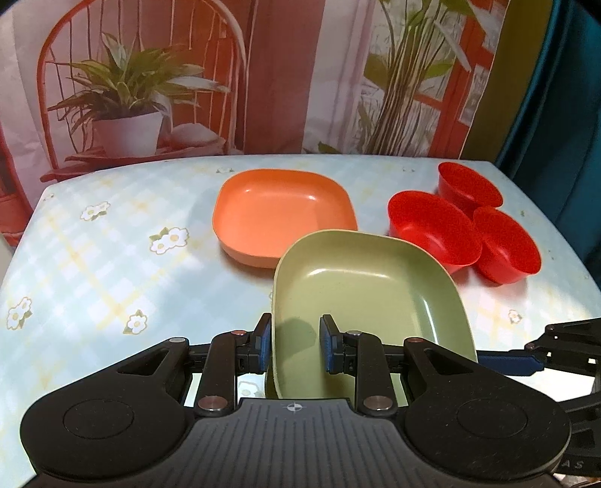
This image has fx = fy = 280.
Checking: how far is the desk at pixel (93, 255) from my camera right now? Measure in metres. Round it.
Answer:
0.26
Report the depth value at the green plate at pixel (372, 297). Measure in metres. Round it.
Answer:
0.19
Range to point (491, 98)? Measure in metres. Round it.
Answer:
0.47
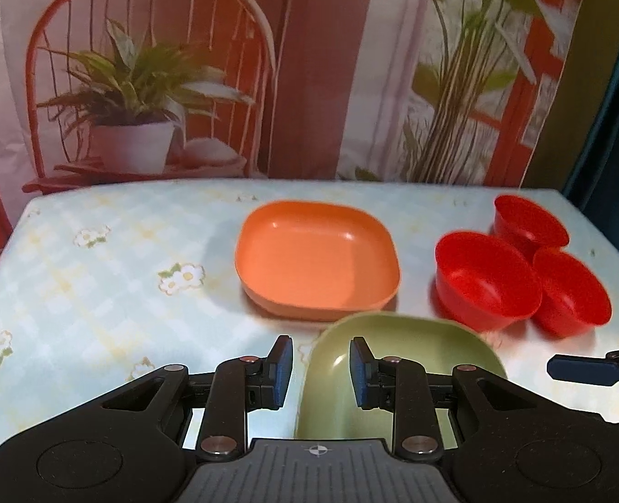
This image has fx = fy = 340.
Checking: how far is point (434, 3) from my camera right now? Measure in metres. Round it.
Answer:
0.38
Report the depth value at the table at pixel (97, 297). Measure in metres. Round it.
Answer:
0.27
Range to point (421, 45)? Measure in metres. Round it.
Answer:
0.43
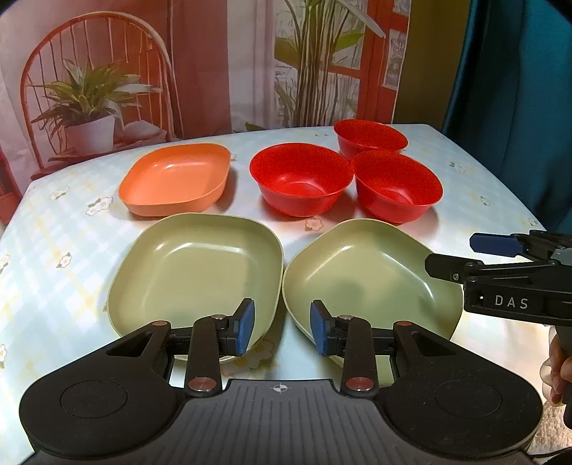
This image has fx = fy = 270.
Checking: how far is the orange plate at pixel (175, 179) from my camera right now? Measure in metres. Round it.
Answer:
0.36
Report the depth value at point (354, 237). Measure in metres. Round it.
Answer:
0.27
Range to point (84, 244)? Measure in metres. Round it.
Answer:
0.27
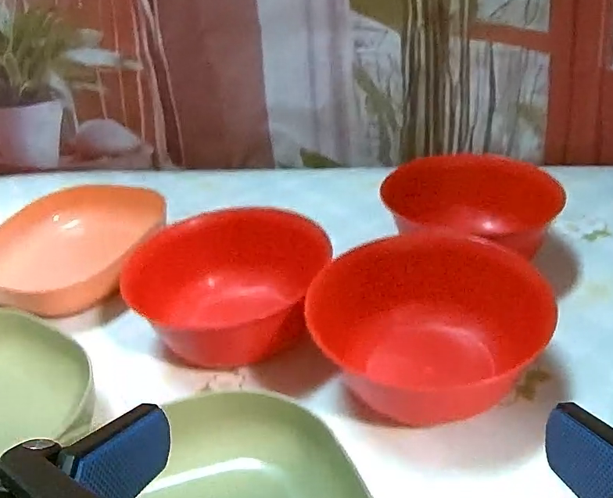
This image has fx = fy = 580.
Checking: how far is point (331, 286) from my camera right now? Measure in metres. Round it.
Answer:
0.30
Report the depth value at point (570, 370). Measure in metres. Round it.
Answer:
0.28
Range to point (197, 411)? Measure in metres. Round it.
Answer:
0.26
